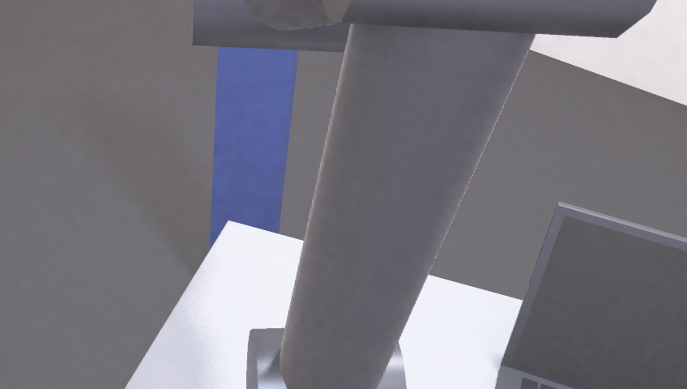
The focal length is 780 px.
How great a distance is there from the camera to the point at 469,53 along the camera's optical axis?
30.2cm

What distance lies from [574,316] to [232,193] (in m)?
1.121

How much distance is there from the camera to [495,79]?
319 millimetres

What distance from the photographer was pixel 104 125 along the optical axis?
8.257 feet

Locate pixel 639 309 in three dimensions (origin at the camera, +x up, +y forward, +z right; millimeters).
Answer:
(-108, 729, 277)

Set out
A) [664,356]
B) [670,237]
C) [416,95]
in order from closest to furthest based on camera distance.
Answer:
[416,95], [670,237], [664,356]

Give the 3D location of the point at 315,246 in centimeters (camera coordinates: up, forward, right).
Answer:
(-2.9, 43.7, -1.6)

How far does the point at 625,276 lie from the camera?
0.720 m

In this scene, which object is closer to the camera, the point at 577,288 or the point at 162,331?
the point at 577,288

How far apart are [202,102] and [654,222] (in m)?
1.554

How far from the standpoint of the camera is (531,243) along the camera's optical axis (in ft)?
7.630

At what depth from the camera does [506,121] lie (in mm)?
2885

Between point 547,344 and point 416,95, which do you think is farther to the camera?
point 547,344

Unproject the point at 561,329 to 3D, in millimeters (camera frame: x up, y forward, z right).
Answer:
(-131, 759, 212)

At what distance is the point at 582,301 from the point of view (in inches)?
29.18

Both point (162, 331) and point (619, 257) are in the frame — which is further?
point (162, 331)

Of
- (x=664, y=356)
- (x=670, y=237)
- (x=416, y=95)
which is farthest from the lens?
(x=664, y=356)

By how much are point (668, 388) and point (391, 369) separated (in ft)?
1.088

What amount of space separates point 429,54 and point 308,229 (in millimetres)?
173

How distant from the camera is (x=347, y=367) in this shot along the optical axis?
1.639 ft

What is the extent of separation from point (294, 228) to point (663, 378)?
1.551 m

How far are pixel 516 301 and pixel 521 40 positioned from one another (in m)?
0.623

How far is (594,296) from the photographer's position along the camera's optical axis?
2.414ft
